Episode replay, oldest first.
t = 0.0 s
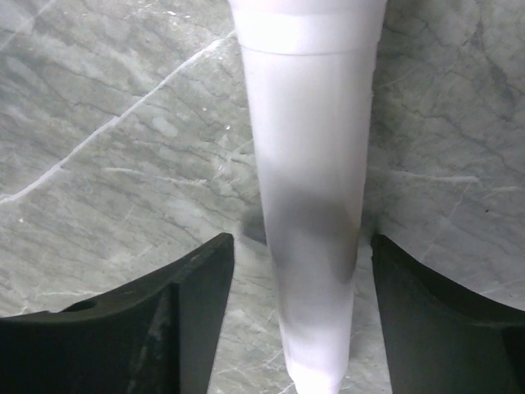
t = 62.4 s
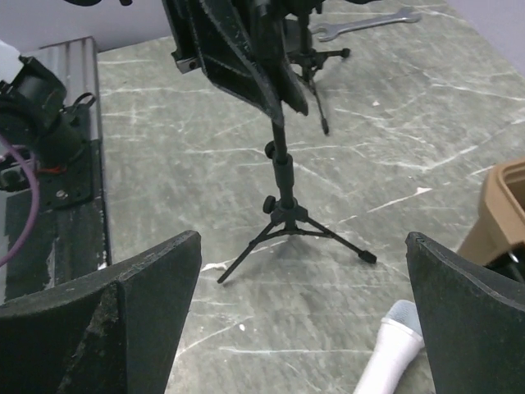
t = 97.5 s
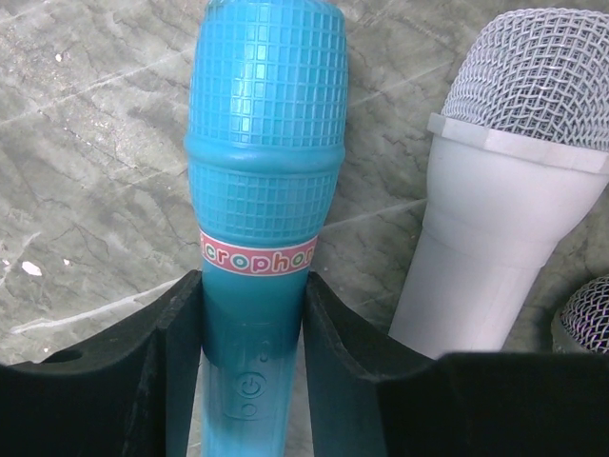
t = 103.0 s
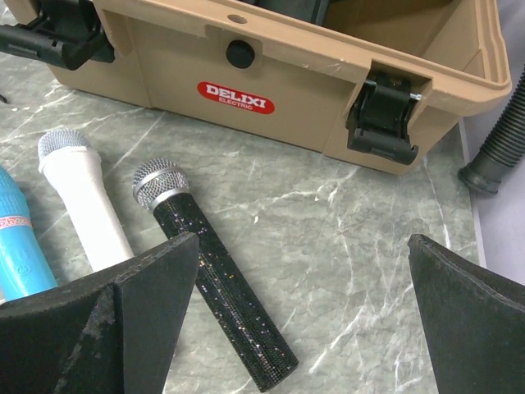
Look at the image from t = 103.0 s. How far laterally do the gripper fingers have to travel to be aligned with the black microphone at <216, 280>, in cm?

left 8.0

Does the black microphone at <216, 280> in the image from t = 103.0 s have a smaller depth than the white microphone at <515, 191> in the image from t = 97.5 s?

no

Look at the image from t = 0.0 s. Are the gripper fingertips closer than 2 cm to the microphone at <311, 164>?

no

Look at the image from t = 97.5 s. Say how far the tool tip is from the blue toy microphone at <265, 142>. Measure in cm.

6.4

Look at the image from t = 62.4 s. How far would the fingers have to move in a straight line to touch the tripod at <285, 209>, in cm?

24.9

